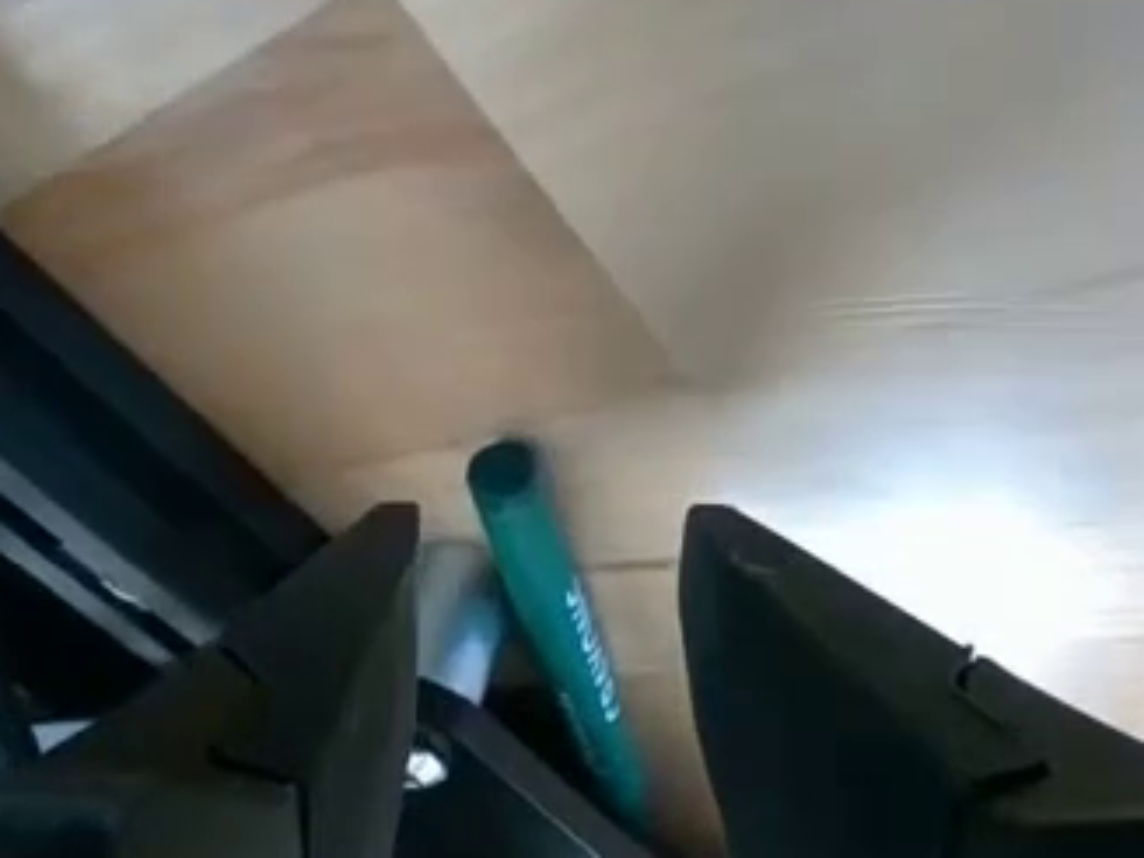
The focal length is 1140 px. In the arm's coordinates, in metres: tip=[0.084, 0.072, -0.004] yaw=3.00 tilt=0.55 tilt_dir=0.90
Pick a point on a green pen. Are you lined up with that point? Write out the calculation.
Green pen: pixel (551, 642)
Where the gripper would land: (578, 501)
Gap right in the image: about 0.000 m
Gap up in the image: about -0.022 m
Image right, in the arm's axes = (cos(yaw), sin(yaw)) = (cos(3.00), sin(3.00)) = (-0.990, 0.141)
Image up, in the arm's axes = (-sin(yaw), cos(yaw)) = (-0.141, -0.990)
Move = gap right * image right + gap up * image up = 0.000 * (-0.990, 0.141) + (-0.022) * (-0.141, -0.990) = (0.003, 0.022) m
New position = tip + move = (0.084, 0.072) + (0.003, 0.022) = (0.087, 0.094) m
Length of the move = sqrt(0.003^2 + 0.022^2) = 0.022 m
Lined up (within 0.02 m)? 0.022 >= 0.02, so no
